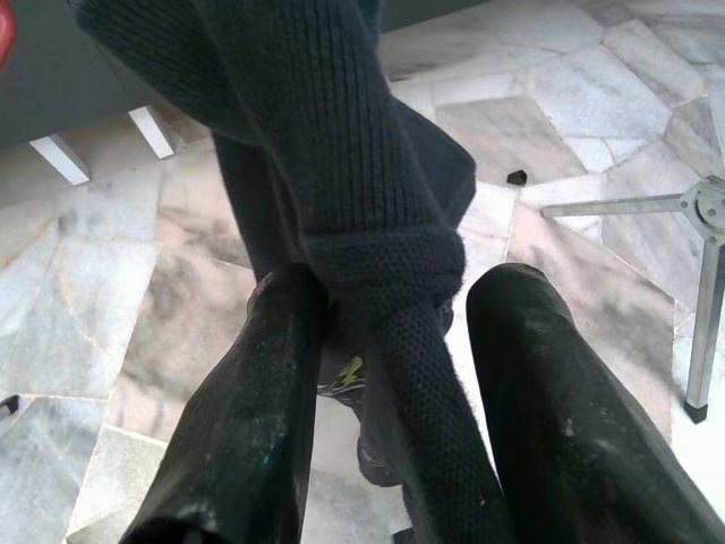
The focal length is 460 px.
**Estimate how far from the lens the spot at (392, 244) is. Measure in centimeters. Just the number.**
6.8

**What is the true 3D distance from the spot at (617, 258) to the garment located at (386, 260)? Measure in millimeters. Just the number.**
897

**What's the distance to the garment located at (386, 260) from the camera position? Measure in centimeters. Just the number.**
6.8

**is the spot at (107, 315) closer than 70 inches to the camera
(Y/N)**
Y.

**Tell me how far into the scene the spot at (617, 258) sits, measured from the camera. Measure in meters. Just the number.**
0.836

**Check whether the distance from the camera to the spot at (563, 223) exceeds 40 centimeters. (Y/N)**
Y.

